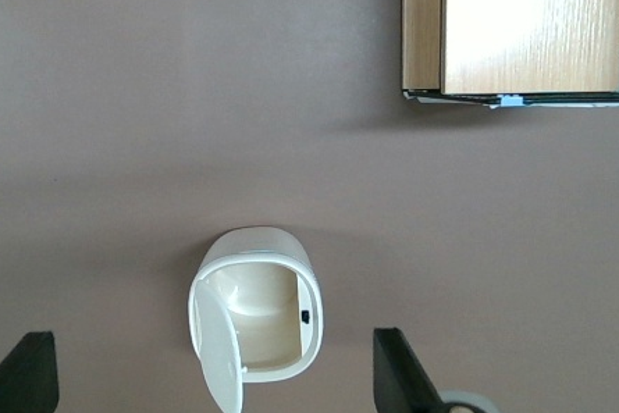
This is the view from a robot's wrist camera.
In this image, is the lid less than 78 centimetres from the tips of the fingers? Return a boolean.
True
